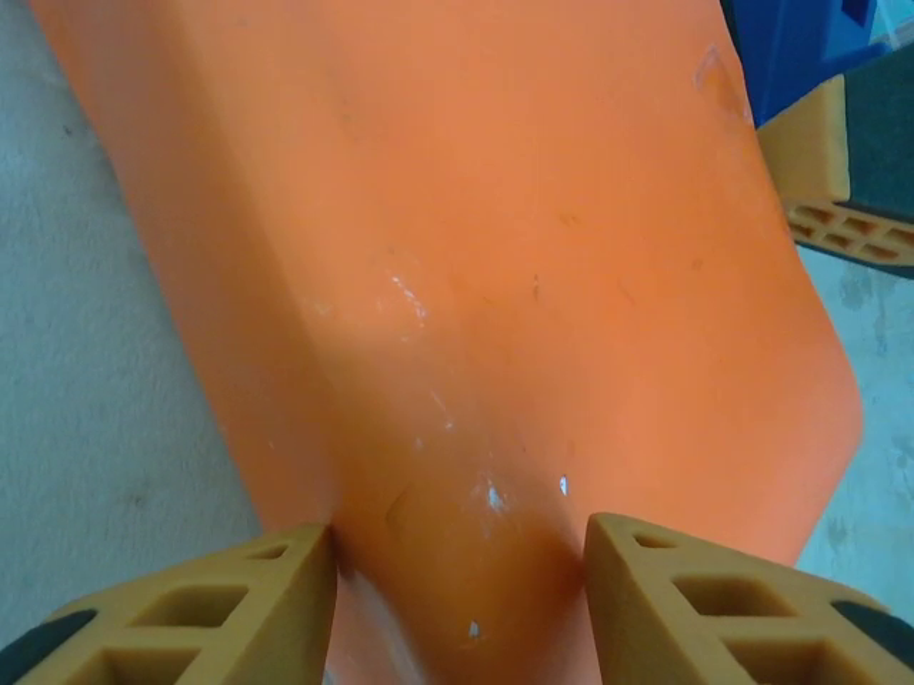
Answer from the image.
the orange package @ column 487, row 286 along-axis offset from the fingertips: 2 centimetres
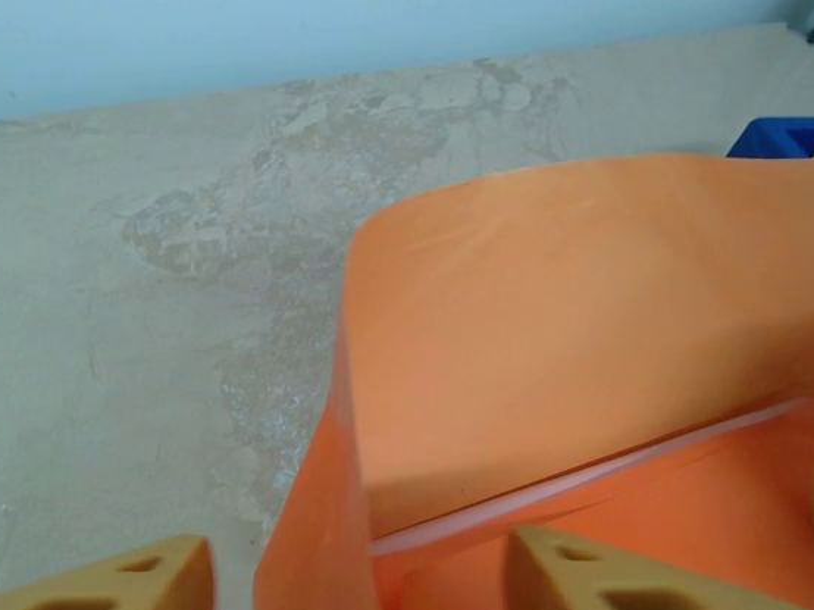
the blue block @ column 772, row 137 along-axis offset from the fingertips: 30 centimetres
